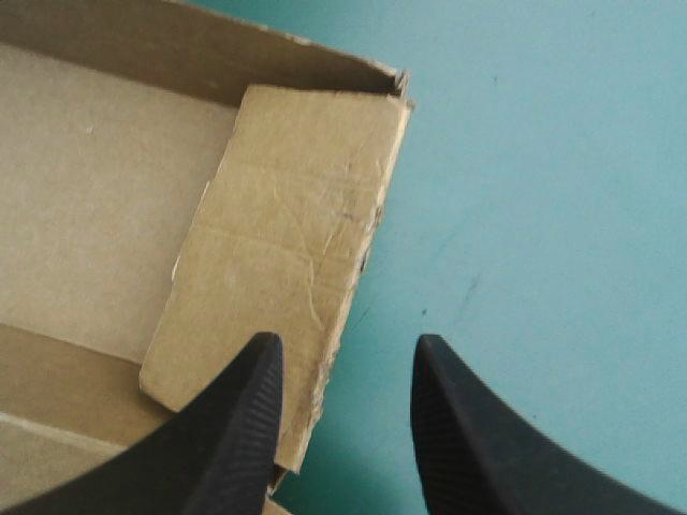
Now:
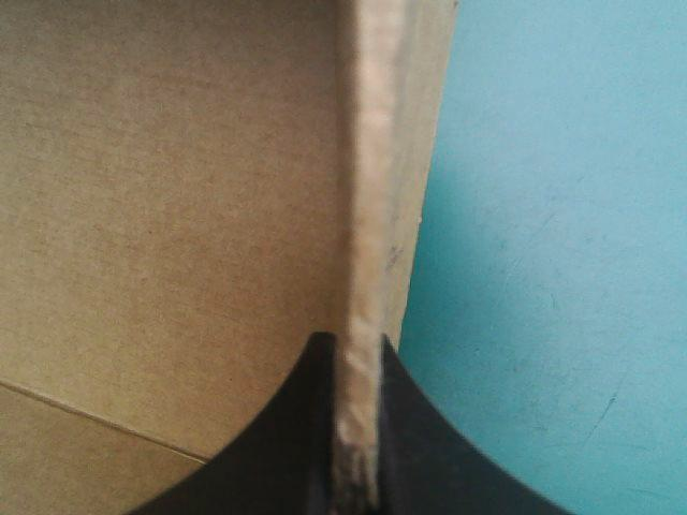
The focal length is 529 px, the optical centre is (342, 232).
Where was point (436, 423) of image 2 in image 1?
on the gripper
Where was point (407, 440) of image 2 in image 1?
on the gripper
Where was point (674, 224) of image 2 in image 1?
[426, 179]
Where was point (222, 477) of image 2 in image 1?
on the gripper
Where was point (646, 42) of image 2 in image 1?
[425, 42]
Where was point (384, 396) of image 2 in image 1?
on the gripper
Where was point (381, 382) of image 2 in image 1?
on the gripper
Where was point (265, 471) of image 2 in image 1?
on the gripper
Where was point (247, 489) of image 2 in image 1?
on the gripper
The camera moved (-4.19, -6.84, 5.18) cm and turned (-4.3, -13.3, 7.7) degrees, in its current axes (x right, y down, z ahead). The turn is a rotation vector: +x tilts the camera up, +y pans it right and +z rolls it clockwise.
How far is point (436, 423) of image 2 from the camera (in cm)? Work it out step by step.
Match in image 1: it moves with the camera, so can't triangulate
Depth ≈ 8.2 cm
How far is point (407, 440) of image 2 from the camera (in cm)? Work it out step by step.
Match in image 1: it moves with the camera, so can't triangulate
Depth ≈ 7.7 cm
